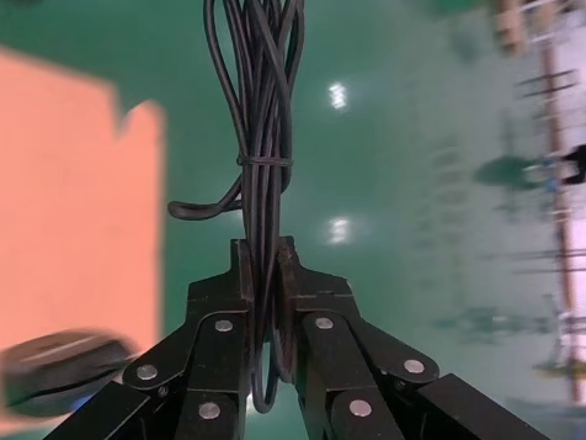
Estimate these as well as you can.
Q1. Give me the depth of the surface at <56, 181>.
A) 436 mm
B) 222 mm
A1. A

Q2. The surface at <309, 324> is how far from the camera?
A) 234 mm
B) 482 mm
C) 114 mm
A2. C

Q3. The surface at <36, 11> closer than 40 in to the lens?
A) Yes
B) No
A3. A

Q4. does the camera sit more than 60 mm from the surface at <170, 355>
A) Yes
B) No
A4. A

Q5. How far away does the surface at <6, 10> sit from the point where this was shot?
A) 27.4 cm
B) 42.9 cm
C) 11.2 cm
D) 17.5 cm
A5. B

